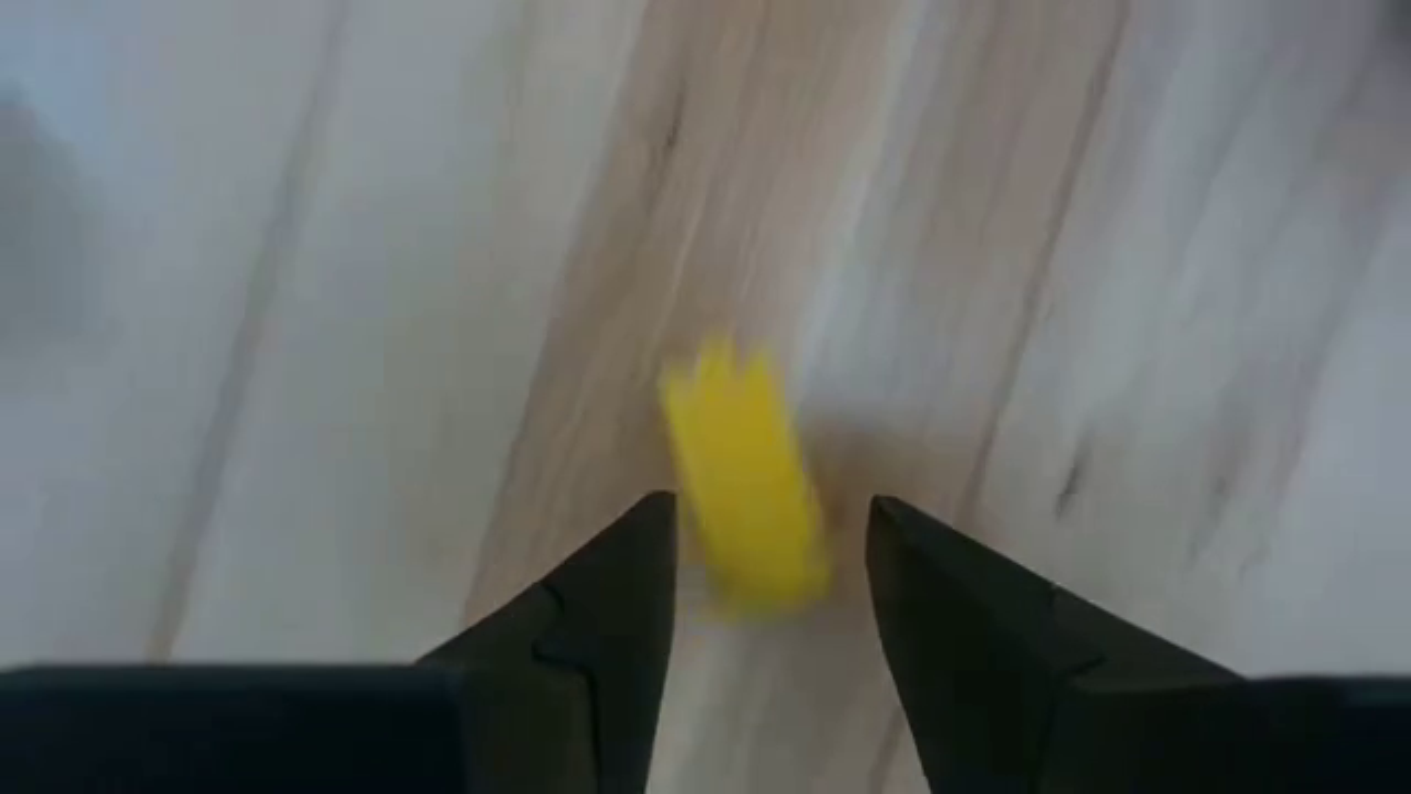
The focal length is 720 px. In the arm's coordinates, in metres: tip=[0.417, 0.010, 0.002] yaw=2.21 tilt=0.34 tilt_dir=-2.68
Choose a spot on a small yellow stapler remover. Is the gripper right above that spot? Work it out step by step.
Small yellow stapler remover: pixel (741, 490)
Going straight down, the gripper lands at: (773, 523)
Gap right in the image ≈ -0.005 m
Gap up in the image ≈ 0.006 m
Image right, in the arm's axes = (cos(yaw), sin(yaw)) = (cos(2.21), sin(2.21)) = (-0.597, 0.803)
Image up, in the arm's axes = (-sin(yaw), cos(yaw)) = (-0.803, -0.597)
Move = gap right * image right + gap up * image up = -0.005 * (-0.597, 0.803) + 0.006 * (-0.803, -0.597) = (-0.002, -0.008) m
Target = tip + move = (0.417, 0.010) + (-0.002, -0.008) = (0.415, 0.002) m
Length of the move = sqrt((-0.002)^2 + (-0.008)^2) = 0.008 m
Lined up (within 0.02 m)? 0.008 < 0.02, so yes
